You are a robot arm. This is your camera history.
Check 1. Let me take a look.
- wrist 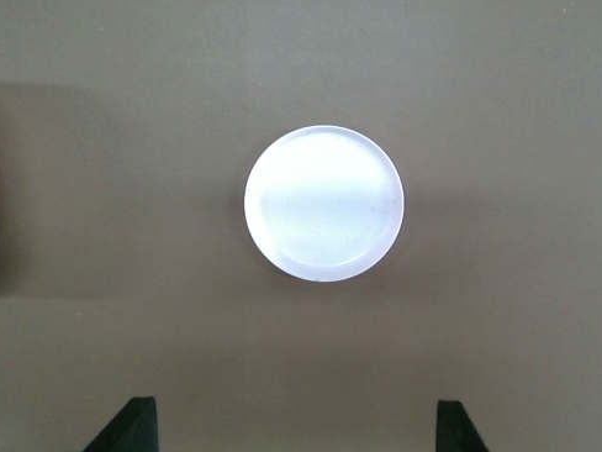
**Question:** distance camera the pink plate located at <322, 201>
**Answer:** 570 mm

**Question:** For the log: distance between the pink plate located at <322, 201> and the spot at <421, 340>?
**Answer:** 222 mm

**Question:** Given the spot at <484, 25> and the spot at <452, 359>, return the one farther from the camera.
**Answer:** The spot at <452, 359>

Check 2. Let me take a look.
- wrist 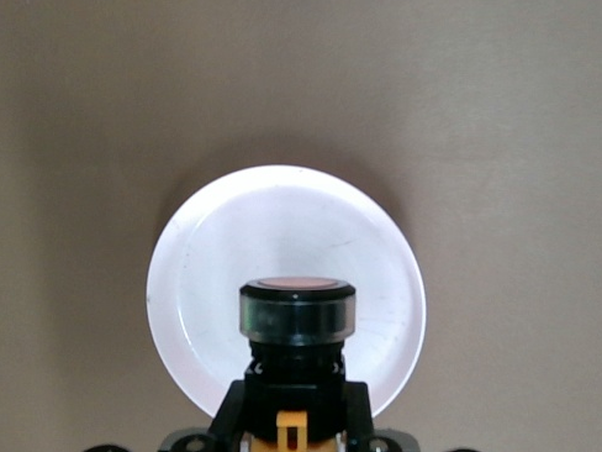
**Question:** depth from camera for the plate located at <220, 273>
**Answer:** 330 mm

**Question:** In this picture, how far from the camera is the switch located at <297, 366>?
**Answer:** 138 mm

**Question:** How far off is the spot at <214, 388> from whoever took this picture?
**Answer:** 335 mm

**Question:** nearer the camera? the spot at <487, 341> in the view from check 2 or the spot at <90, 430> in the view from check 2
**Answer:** The spot at <487, 341> in the view from check 2

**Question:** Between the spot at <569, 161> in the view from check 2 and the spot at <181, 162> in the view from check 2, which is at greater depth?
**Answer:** The spot at <181, 162> in the view from check 2

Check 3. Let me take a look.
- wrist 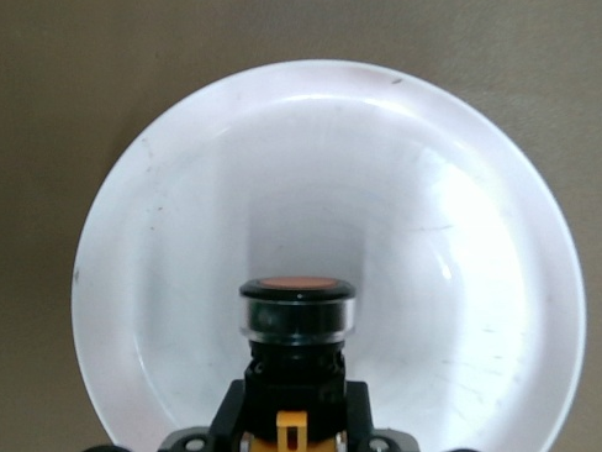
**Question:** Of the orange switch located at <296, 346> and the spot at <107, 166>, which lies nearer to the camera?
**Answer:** The orange switch located at <296, 346>

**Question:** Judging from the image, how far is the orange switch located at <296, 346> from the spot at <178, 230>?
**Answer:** 80 mm

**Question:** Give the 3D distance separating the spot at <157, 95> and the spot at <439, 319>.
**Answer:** 139 mm

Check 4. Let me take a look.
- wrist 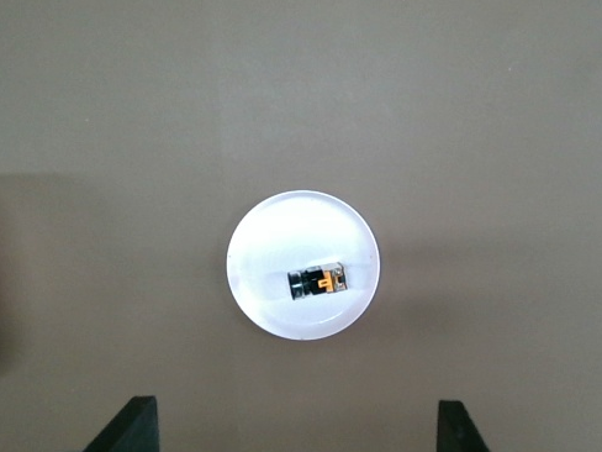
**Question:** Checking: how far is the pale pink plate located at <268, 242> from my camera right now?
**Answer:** 594 mm

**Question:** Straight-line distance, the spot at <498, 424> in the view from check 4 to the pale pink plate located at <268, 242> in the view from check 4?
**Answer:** 388 mm

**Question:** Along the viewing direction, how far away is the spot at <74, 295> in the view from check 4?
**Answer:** 617 mm

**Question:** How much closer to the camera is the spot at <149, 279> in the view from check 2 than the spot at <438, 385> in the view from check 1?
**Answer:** 293 mm

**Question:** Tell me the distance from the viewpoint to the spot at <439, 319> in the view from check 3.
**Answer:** 180 mm

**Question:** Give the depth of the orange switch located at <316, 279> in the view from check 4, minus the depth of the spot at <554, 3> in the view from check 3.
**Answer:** 400 mm

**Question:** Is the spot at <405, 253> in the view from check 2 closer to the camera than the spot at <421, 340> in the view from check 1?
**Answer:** Yes

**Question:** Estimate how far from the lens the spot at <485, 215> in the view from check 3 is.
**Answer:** 171 mm

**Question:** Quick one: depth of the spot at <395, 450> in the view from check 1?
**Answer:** 646 mm

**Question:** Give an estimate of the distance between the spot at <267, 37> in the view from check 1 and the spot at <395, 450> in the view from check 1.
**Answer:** 556 mm

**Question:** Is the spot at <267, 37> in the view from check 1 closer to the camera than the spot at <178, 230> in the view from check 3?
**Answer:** No

